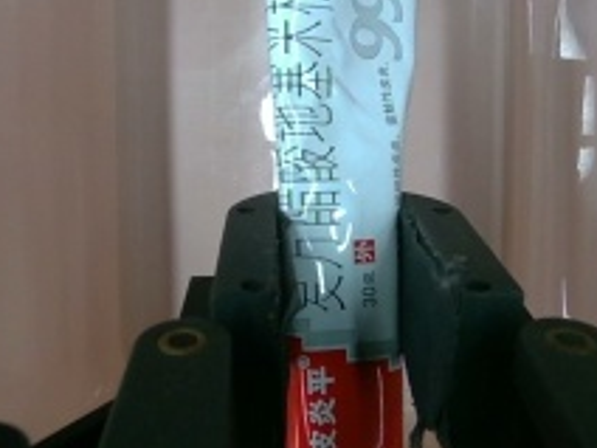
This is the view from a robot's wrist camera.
distance camera the point at [212, 342]
1) 0.107 m
2) 0.067 m
3) 0.171 m
4) 0.273 m
2

Which one's nearer, the point at [176, 49] or the point at [322, 435]?
1) the point at [322, 435]
2) the point at [176, 49]
1

Tell which is farther away: the point at [181, 49] or the point at [116, 435].
1) the point at [181, 49]
2) the point at [116, 435]
1

How far is it from the point at [116, 435] over to the point at [181, 49]?
1) 0.197 m
2) 0.307 m
1

What is the distance between the camera and the point at [316, 153]?
1) 0.084 m
2) 0.132 m
1

